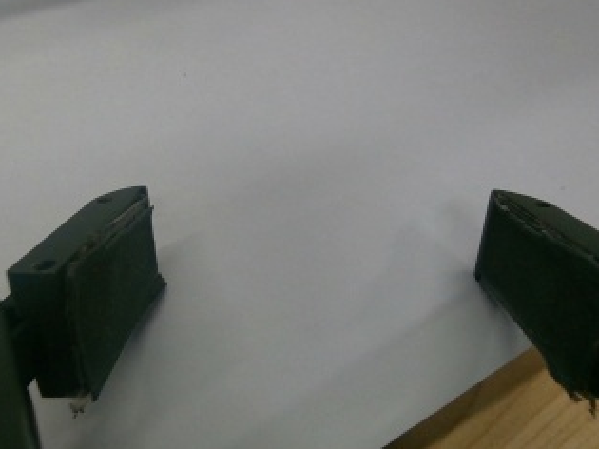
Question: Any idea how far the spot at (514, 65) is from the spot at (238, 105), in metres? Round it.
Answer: 0.10m

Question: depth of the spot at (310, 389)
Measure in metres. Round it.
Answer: 0.09m

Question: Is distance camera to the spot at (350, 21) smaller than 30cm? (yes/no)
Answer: Yes

